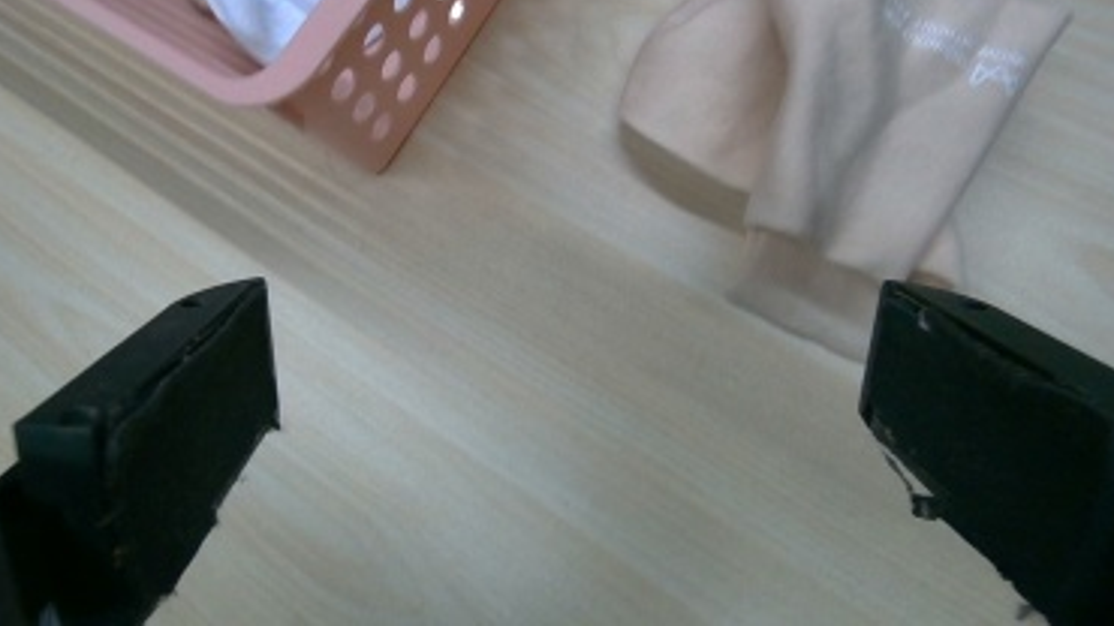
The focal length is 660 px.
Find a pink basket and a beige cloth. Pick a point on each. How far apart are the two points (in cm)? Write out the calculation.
Pink basket: pixel (356, 76), depth ≈ 18.1 cm
Beige cloth: pixel (829, 76), depth ≈ 17.9 cm
Gap across the image ≈ 13.0 cm
Depth gap = 18.1 - 17.9 = 0.2 cm
Distance = sqrt(gap across the image^2 + depth gap^2) = sqrt(13.0^2 + 0.2^2) = 13.0 cm
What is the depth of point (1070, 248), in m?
0.18
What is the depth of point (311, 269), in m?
0.23
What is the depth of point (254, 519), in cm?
21.6
